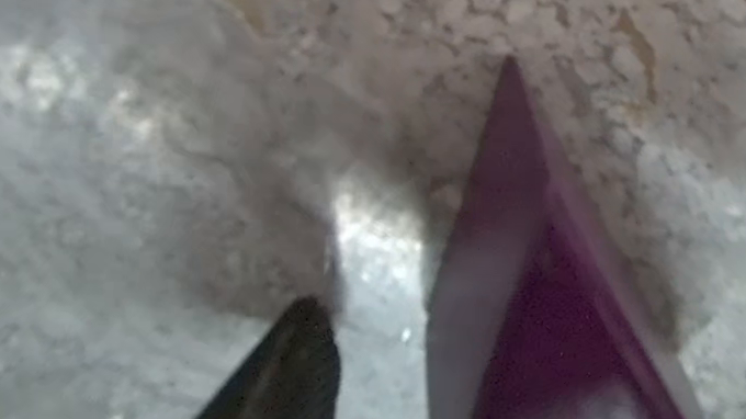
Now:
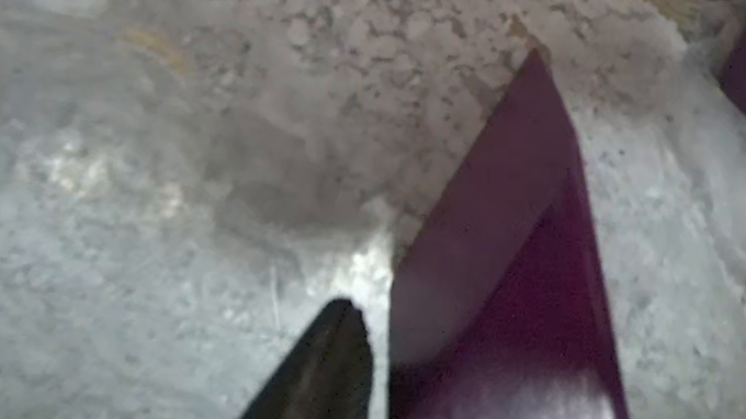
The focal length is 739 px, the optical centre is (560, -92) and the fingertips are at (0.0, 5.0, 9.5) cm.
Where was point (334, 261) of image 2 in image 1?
[394, 248]
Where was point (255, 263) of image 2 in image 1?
[310, 242]
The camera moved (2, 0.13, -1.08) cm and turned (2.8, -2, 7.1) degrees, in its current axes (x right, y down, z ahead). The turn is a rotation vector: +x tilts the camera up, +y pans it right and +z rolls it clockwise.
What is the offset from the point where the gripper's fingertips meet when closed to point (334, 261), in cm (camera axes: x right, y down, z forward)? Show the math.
Same point in image 1: (394, 248)
Lens distortion: small
With the camera's turn undone = (394, 248) rotated by (-2.8, 2, -7.1) degrees = (463, 307)
Shift in x = 463 - 334 = 129 px
Pixels from centre = 463 - 560 = -97 px
Depth = (focal length * move right - pixels from centre * move ahead) / shift = (739 * 2 - (-97) * (-1.08)) / 129 = (1478 - 104.76) / 129 = 1373.24 / 129 = 10.6 cm
Right of the camera: about -3.3 cm
Down from the camera: about 4.8 cm
From the fingertips = (right, down, depth) - fingertips = (-3.3, 4.8, 10.6) - (0.0, 5.0, 9.5) = (-3.3, -0.2, 1.1) cm
Is that point where the fingertips would close? maybe
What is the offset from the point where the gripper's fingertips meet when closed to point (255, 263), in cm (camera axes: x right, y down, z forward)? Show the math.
Same point in image 1: (310, 242)
Lens distortion: small
With the camera's turn undone = (310, 242) rotated by (-2.8, 2, -7.1) degrees = (378, 310)
Shift in x = 378 - 255 = 123 px
Pixels from centre = 378 - 560 = -182 px
Depth = (focal length * move right - pixels from centre * move ahead) / shift = (739 * 2 - (-182) * (-1.08)) / 123 = (1478 - 196.56) / 123 = 1281.44 / 123 = 10.4 cm
Right of the camera: about -4.3 cm
Down from the camera: about 4.7 cm
From the fingertips = (right, down, depth) - fingertips = (-4.3, 4.7, 10.4) - (0.0, 5.0, 9.5) = (-4.3, -0.3, 0.9) cm
Is that point where the fingertips would close? maybe
